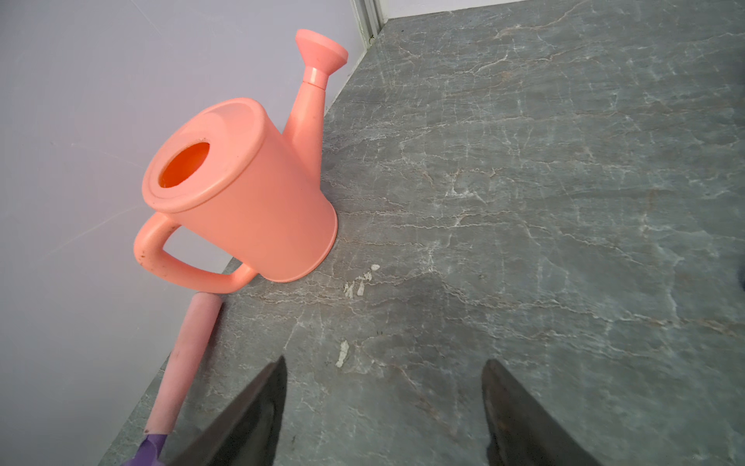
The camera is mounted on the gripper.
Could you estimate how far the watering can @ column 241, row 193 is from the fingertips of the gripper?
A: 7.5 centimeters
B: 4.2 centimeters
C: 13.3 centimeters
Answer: C
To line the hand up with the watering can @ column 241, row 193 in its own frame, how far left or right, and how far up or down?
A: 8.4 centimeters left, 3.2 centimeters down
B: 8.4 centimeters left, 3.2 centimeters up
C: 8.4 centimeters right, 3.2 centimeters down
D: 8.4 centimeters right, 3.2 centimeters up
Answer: B
